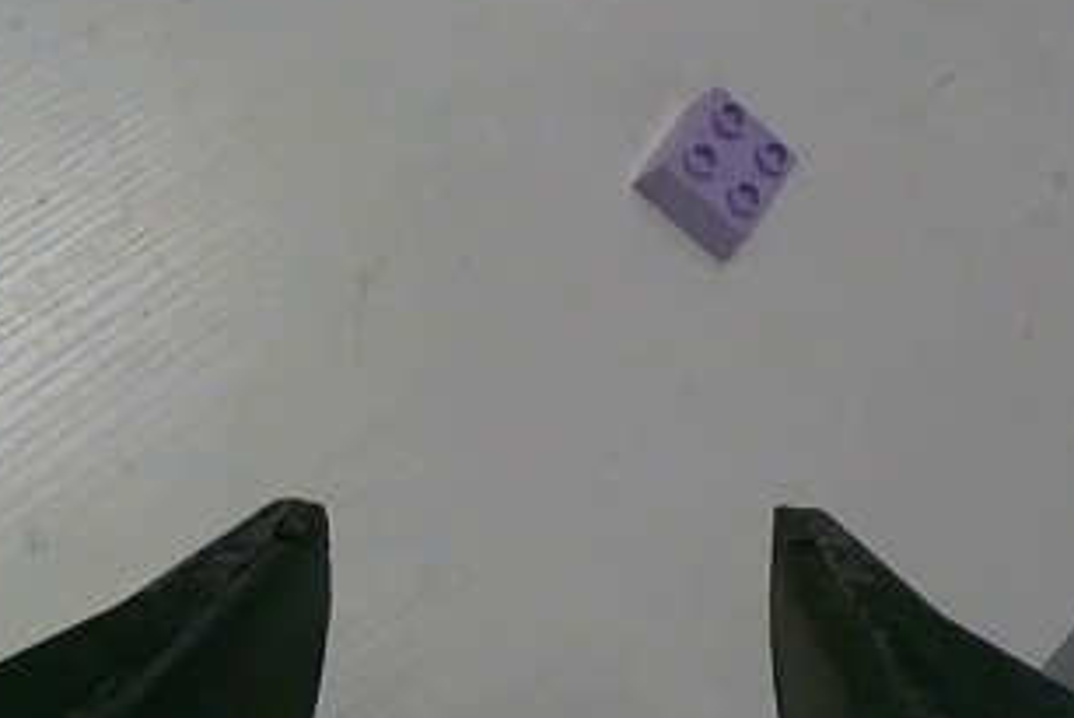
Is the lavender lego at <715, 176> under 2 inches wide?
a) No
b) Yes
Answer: b)
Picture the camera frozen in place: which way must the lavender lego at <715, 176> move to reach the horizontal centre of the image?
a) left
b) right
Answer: a)
